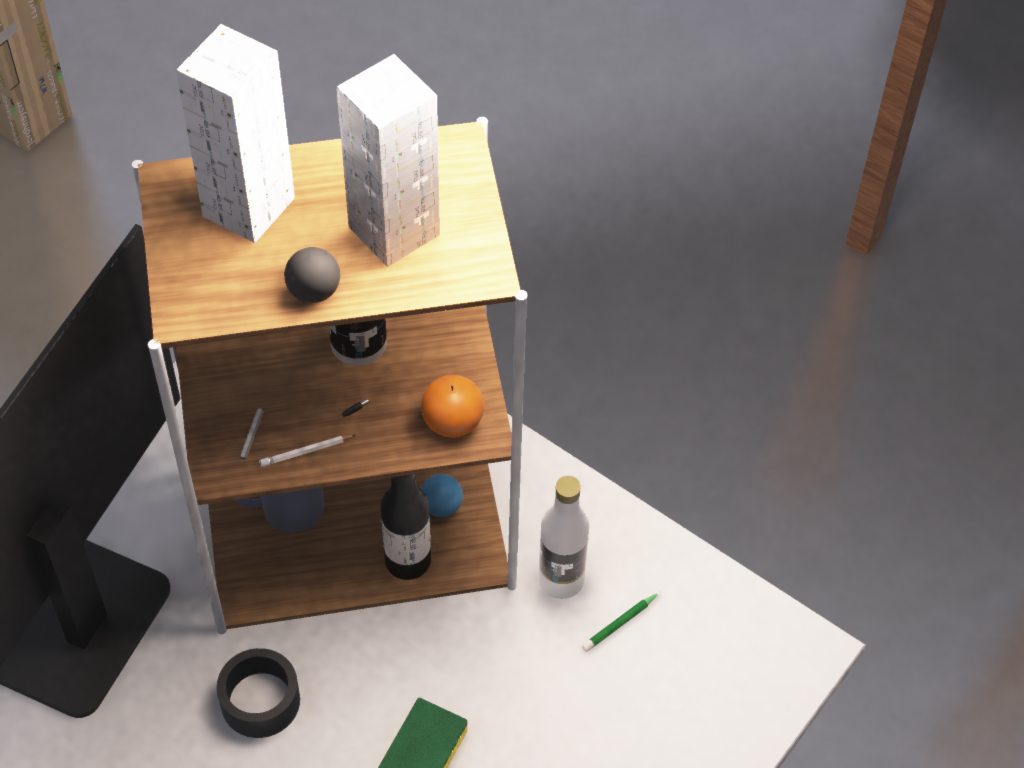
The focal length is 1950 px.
Find the distance between the ball near column 312, row 275 and the camera. Tell me briefly. About 6.4 ft from the camera.
Is the point at column 306, row 285 further back in the scene than the point at column 304, row 337? Yes or no? No
Under 5 ft from the camera, the bottle near column 406, row 528? Yes or no? No
Report the depth value at the point at column 679, row 696. Tell me briefly. Somewhere near 8.0 ft.
